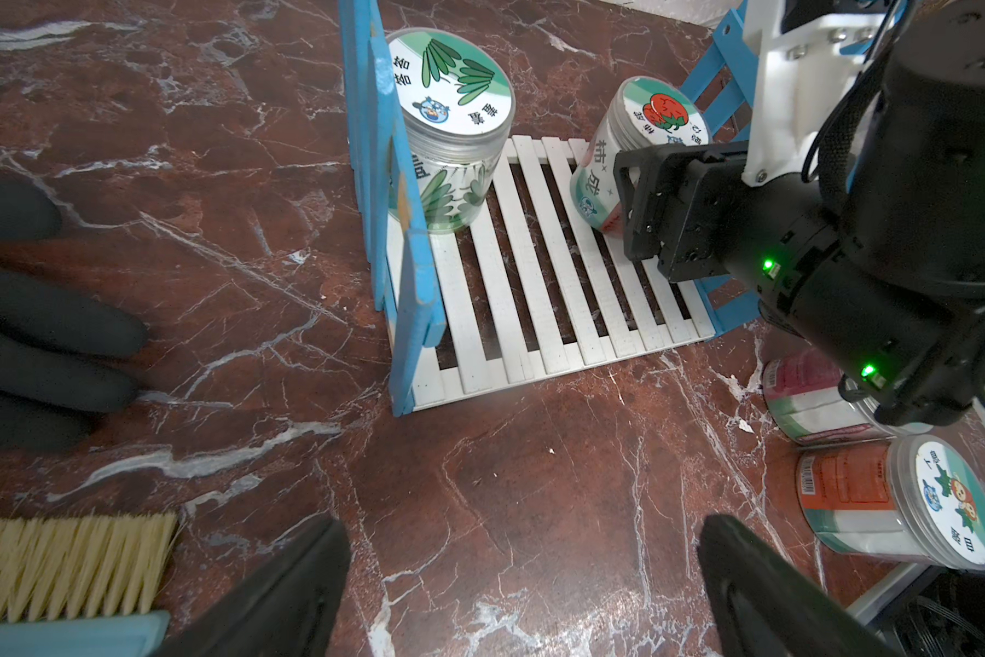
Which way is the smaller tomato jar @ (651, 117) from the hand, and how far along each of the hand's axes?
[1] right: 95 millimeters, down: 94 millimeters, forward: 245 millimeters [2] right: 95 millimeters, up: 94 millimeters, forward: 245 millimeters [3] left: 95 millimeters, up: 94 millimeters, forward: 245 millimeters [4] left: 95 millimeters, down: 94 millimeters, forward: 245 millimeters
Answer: [2]
